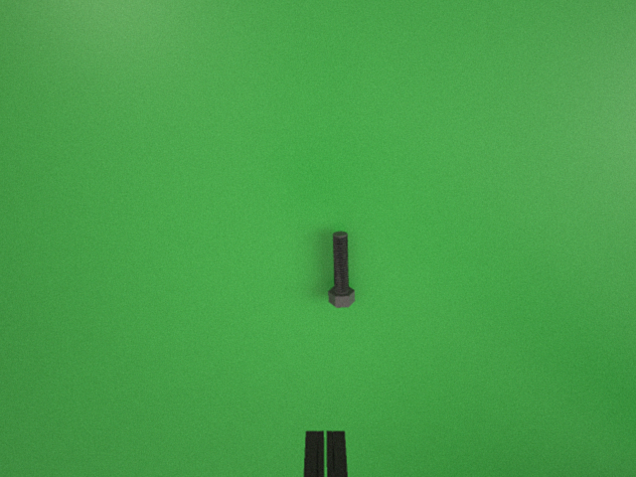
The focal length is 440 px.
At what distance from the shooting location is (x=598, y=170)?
21.8 centimetres

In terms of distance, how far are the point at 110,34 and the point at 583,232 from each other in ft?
0.822

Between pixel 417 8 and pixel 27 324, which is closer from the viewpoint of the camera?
pixel 417 8

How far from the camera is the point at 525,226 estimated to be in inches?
8.96

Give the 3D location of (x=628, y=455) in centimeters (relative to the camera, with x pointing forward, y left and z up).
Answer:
(28.5, -20.3, -14.2)

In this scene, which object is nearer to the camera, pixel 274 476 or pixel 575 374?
pixel 575 374

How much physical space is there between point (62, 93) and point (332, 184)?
0.437 ft

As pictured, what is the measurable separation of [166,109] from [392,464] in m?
0.254

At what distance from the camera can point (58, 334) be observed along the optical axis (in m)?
0.248

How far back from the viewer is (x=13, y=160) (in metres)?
0.213

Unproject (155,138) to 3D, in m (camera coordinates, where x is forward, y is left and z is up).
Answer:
(0.210, 0.078, 0.048)

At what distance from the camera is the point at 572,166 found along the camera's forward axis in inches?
8.53

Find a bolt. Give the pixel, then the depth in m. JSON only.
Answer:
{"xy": [341, 273], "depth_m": 0.225}

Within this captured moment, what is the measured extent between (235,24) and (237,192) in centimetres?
7.7

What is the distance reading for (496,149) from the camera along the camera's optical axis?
8.40 inches

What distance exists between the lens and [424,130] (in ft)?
0.688

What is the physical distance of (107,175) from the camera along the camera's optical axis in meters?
0.216

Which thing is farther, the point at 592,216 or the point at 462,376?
the point at 462,376
